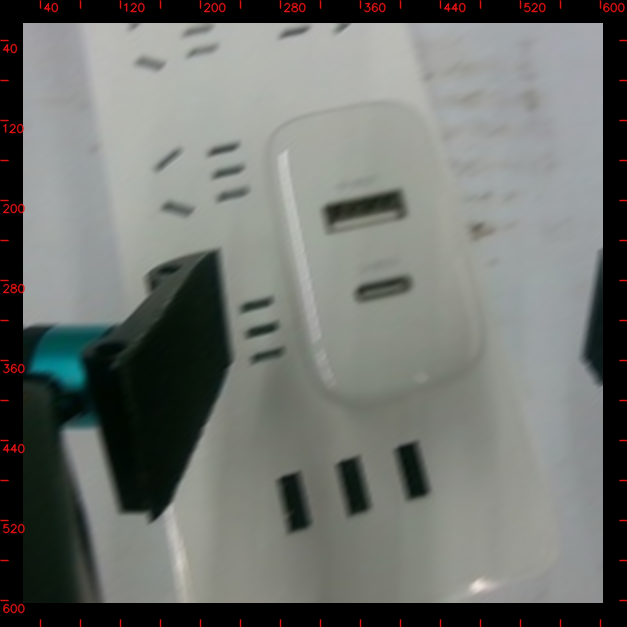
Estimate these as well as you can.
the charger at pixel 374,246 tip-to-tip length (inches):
3
